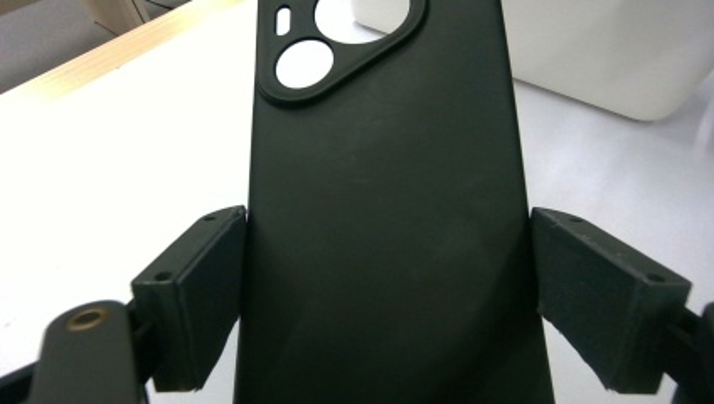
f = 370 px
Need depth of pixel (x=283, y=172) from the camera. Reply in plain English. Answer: Pixel (x=283, y=172) sits 0.089 m from the camera.
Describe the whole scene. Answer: A black phone case with camera cutouts sits between two dark gripper fingers, above a white surface. A pale object with a rounded corner is at the upper right, and a light wooden edge runs across the upper left.
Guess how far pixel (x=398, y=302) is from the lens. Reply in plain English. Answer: The estimated depth of pixel (x=398, y=302) from the camera is 0.084 m.
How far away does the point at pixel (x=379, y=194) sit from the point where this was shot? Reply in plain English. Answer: The depth of the point at pixel (x=379, y=194) is 0.087 m.
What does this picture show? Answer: It shows a gripper's two dark fingers on either side of a black phone case over a white surface.
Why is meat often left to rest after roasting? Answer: Resting helps the meat keep more of its juices when it is cut.
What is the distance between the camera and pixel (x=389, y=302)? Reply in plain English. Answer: Measured from the camera, pixel (x=389, y=302) is 0.084 m away.
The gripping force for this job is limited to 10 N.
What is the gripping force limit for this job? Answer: The gripping force limit is 10 N.
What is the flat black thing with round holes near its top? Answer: It is a phone case with openings for the cameras.
